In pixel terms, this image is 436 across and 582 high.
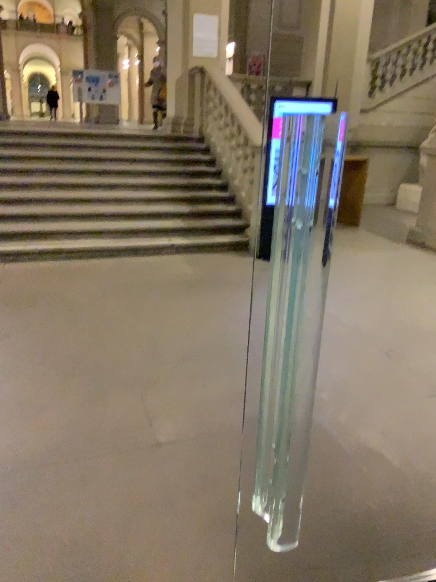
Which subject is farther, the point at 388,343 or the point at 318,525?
the point at 388,343

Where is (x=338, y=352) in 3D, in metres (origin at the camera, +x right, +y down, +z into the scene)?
(0.91, 0.51, 3.62)

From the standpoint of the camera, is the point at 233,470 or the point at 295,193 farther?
the point at 233,470

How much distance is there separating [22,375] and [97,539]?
4.79ft

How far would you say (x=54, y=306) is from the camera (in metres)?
4.16

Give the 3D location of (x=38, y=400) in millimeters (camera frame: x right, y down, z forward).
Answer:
(-1021, 660, 2756)

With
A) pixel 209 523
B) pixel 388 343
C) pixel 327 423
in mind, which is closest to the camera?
pixel 209 523

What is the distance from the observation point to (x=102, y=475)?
2186mm

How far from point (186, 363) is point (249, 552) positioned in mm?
1556

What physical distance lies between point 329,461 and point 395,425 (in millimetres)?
552

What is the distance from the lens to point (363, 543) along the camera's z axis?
6.18ft

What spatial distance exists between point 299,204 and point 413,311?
3.65 metres

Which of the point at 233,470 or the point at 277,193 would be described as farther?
the point at 233,470

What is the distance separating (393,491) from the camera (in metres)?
2.17

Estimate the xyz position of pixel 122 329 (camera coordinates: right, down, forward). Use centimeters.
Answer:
(-74, 35, 376)

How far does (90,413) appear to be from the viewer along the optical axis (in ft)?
8.68

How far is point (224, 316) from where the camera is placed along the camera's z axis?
162 inches

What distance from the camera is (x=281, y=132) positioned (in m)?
1.15

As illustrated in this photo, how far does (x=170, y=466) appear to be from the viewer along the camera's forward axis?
7.42 feet

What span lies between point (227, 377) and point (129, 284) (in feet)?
6.65

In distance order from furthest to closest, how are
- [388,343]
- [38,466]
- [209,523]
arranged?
[388,343]
[38,466]
[209,523]

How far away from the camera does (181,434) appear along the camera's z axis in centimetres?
251

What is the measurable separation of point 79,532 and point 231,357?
172cm
